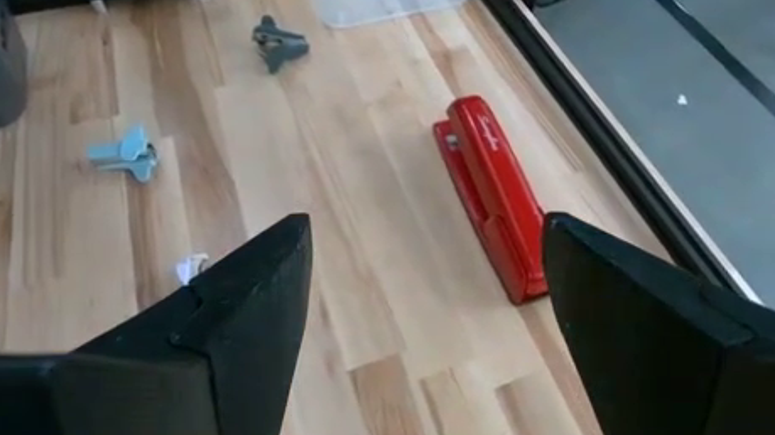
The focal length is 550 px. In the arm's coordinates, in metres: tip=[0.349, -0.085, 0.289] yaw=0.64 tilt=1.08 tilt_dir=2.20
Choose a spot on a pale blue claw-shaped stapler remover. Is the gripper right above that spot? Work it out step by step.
Pale blue claw-shaped stapler remover: pixel (130, 154)
Where the gripper would land: below the picture
Error right in the picture ≈ -0.217 m
Error up in the picture ≈ 0.230 m
Picture right, in the arm's axes = (cos(yaw), sin(yaw)) = (cos(0.64), sin(0.64)) = (0.802, 0.597)
Picture up, in the arm's axes = (-sin(yaw), cos(yaw)) = (-0.597, 0.802)
Move = error right × picture right + error up × picture up = -0.217 × (0.802, 0.597) + 0.230 × (-0.597, 0.802) = (-0.311, 0.055) m
Goal = tip + move = (0.349, -0.085) + (-0.311, 0.055) = (0.038, -0.030) m
Distance to move = √((-0.311)² + 0.055²) = 0.316 m
Lined up (within 0.02 m)? 0.316 ≥ 0.02, so no
